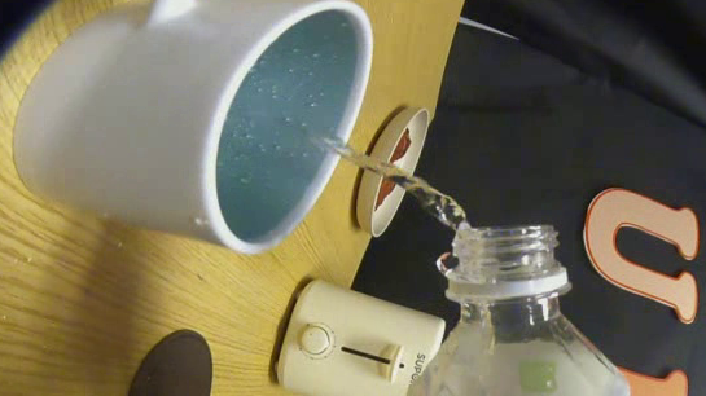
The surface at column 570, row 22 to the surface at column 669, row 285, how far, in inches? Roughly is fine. approx. 29 inches
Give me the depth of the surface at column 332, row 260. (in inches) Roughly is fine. approx. 19 inches
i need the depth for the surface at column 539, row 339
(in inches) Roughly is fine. approx. 3 inches
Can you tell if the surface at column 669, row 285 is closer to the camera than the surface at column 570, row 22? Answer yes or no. yes
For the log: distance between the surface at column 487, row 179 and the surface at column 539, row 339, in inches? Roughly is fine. approx. 29 inches
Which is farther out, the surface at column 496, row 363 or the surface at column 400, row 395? the surface at column 400, row 395
